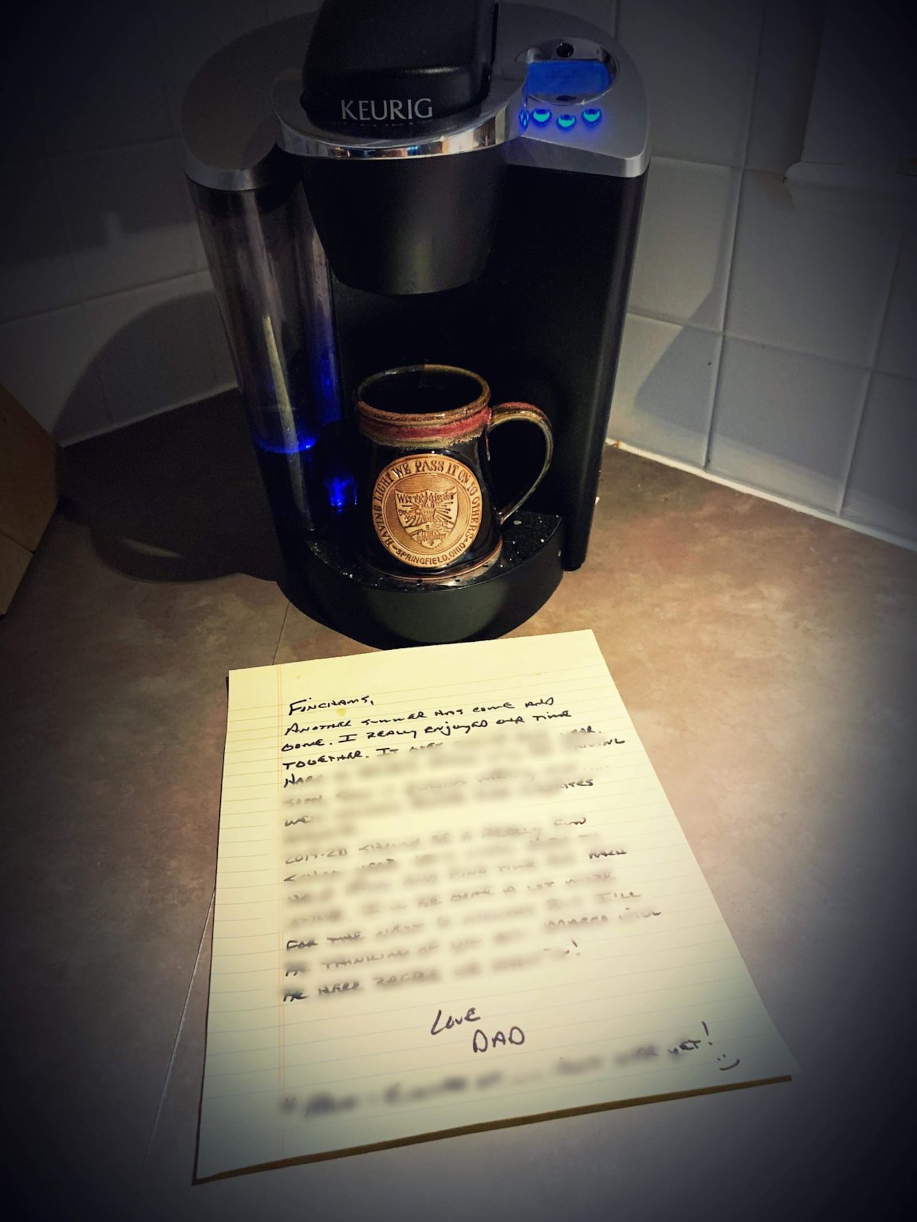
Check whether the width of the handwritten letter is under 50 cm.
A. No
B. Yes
B.
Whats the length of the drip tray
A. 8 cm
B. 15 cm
B.
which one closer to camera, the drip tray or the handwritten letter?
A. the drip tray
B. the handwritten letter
B.
